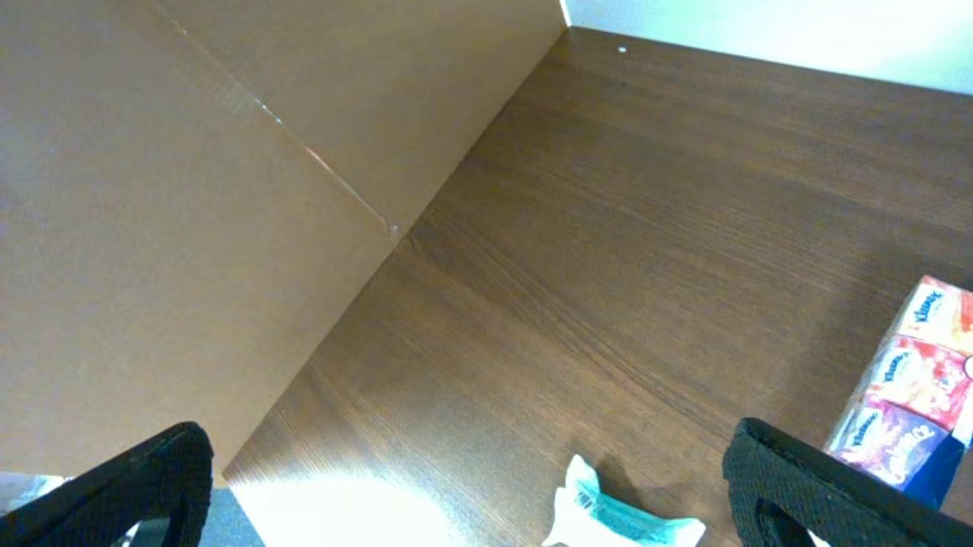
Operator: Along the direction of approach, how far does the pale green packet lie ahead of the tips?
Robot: 8.0in
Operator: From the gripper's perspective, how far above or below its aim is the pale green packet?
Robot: Down by 11.4in
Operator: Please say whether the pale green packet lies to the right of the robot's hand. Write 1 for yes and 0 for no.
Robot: 1
